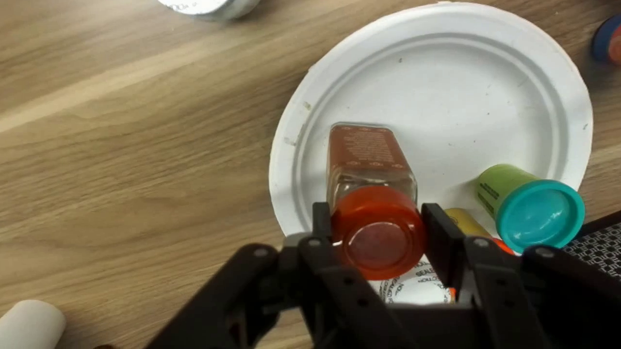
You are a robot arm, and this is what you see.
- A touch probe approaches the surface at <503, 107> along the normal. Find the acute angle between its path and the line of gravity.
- 5 deg
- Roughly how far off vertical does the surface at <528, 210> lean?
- 89 deg
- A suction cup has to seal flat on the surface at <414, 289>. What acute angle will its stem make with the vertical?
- 8 deg
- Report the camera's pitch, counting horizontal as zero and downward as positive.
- 64 deg
